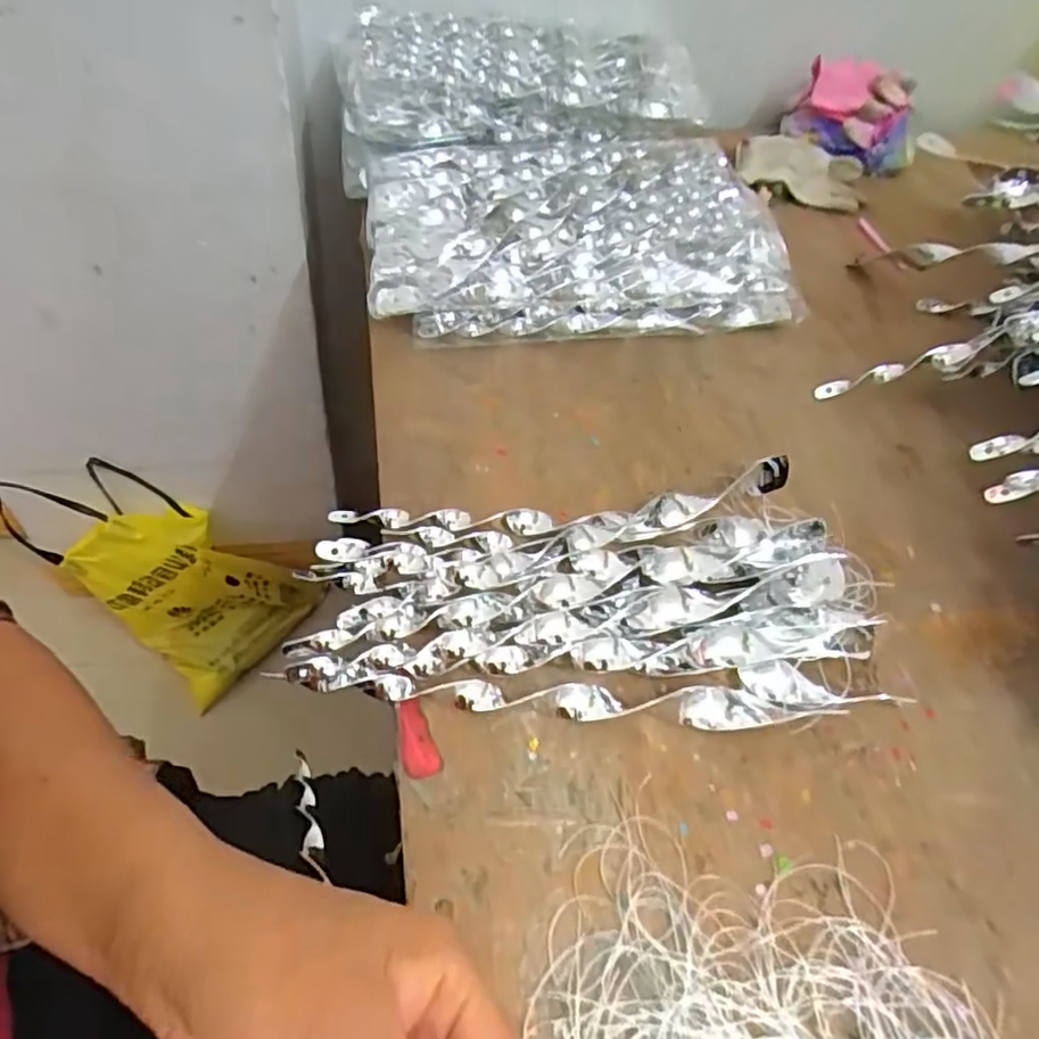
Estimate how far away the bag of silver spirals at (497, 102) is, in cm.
62.4
